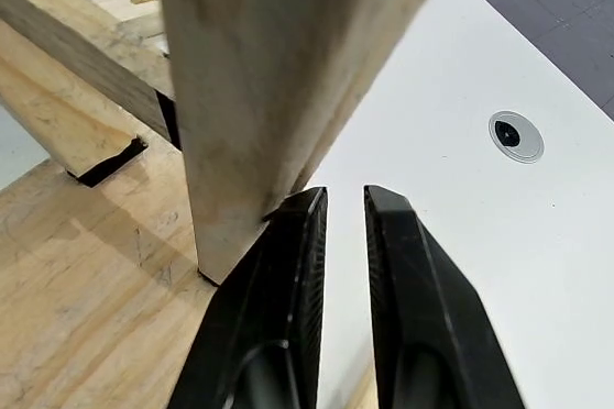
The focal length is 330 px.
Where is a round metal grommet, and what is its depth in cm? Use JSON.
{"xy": [517, 137], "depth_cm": 31.5}
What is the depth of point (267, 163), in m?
0.07
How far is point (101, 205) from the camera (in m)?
0.20
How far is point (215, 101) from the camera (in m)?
0.07
